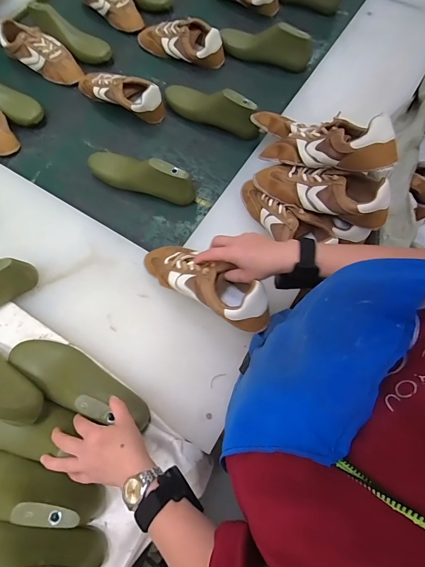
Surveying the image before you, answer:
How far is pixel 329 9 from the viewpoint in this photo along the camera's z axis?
1.040 m

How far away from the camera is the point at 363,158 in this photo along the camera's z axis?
1.741 feet

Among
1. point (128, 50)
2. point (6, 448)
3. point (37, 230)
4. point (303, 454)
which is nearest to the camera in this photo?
point (303, 454)

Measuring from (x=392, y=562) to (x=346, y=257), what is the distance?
1.172ft

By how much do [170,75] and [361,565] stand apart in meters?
1.085

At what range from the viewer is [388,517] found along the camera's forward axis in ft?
0.484

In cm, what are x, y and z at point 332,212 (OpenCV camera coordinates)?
(21.5, -12.7, 58.1)

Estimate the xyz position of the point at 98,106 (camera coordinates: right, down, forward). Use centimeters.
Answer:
(-30.4, -46.9, 85.6)

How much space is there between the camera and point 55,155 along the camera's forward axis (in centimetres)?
81.2

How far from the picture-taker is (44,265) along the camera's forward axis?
0.642 m

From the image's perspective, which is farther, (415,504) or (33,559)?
(33,559)

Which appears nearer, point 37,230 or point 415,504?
point 415,504

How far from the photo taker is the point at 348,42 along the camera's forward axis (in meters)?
0.879

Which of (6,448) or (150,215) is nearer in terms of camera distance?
(6,448)

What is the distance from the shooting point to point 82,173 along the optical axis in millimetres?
778

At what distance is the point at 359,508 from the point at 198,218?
2.090 feet

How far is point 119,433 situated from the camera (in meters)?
0.432

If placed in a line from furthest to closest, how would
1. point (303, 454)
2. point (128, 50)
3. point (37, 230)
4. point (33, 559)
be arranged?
point (128, 50) → point (37, 230) → point (33, 559) → point (303, 454)

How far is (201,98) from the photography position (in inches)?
31.41

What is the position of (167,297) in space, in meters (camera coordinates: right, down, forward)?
(-0.086, 0.028, 0.619)

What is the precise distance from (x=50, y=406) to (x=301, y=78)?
3.271ft

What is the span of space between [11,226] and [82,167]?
0.735 ft

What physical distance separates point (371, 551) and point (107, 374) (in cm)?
48.6
